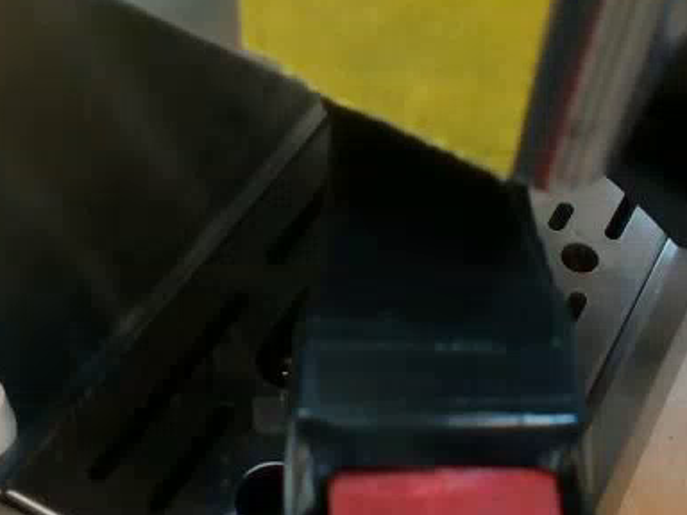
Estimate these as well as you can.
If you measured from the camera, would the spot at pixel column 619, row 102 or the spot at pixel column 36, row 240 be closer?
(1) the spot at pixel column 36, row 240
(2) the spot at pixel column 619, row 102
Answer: (2)
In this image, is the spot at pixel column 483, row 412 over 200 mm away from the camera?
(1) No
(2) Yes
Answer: (1)
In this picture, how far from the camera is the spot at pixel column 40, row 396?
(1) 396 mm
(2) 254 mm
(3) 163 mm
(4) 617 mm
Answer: (2)
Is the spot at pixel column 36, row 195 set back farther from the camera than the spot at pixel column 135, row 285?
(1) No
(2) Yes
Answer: (1)
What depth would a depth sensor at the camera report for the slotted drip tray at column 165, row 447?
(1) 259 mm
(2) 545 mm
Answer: (1)
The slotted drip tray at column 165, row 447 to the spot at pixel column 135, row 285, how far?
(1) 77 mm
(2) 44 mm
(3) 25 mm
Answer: (2)
